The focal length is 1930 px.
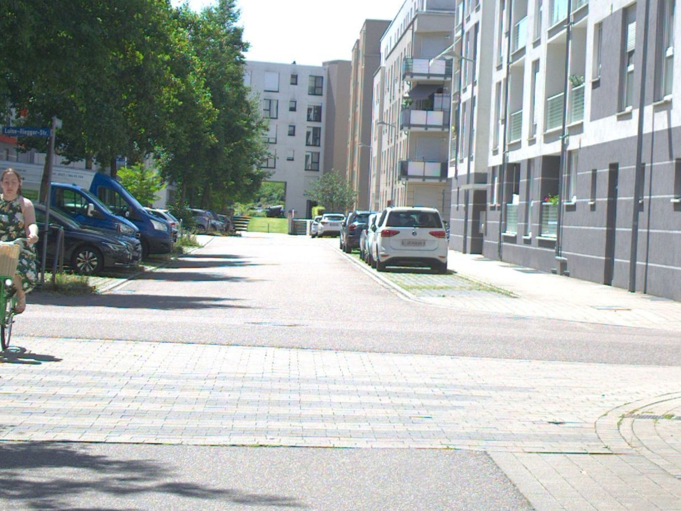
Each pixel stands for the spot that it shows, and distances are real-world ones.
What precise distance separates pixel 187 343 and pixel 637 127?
866 inches

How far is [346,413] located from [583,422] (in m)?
1.80

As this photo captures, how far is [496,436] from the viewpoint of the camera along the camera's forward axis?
13.3 metres

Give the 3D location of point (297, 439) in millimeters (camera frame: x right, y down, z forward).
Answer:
(-286, 1213, 12854)

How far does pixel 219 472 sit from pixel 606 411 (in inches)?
199

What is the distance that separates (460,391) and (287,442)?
432cm

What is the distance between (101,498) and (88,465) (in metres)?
1.17

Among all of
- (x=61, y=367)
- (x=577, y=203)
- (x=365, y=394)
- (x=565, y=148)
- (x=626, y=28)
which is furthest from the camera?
(x=565, y=148)

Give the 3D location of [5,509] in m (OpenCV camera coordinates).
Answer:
(-1.67, 1.26, 9.63)

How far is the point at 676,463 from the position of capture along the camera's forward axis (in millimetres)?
11904

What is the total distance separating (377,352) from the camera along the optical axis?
2031 centimetres

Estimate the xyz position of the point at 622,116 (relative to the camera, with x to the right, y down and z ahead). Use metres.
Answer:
(6.26, -3.06, 42.82)

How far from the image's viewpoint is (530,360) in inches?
809

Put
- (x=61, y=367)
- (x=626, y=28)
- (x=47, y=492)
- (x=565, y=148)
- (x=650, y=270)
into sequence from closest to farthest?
1. (x=47, y=492)
2. (x=61, y=367)
3. (x=650, y=270)
4. (x=626, y=28)
5. (x=565, y=148)

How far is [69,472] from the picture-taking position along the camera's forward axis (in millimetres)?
10945

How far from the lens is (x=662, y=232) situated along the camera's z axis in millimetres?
37551

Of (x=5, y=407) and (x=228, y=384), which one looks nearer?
(x=5, y=407)

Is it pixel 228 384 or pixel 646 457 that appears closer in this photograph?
pixel 646 457

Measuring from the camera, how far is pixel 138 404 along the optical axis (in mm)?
14664

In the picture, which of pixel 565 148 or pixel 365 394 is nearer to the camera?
pixel 365 394

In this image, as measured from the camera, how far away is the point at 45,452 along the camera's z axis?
38.8 feet

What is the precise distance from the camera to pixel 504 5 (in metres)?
71.1

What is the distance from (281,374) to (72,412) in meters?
3.73
